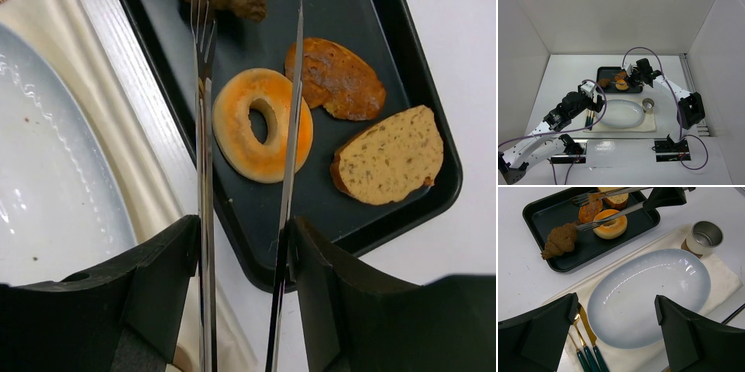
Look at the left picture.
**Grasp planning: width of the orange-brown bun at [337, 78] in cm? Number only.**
5.4

